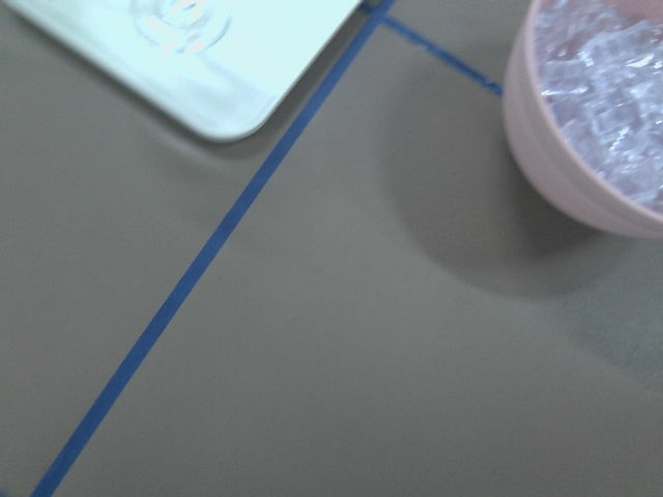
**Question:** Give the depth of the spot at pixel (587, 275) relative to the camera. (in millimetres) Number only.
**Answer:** 353

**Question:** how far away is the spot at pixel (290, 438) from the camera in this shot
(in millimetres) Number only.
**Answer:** 298

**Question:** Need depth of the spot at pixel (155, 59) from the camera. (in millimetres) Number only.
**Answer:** 345

